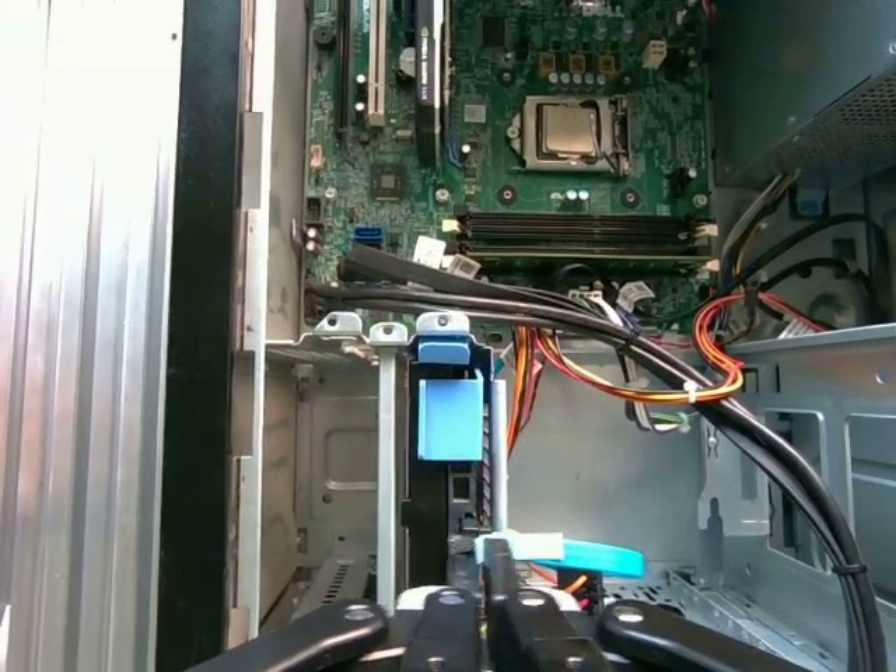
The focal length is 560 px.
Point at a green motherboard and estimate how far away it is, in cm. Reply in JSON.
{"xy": [620, 62], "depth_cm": 34.0}
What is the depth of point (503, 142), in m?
0.333
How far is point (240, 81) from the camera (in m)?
0.168
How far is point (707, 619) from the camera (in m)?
0.272
